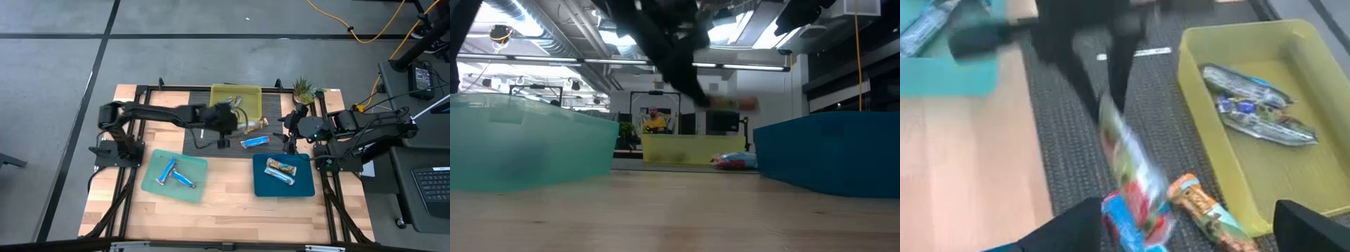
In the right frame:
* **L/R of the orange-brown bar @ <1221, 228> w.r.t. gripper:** Right.
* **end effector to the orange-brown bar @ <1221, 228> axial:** 215 mm.
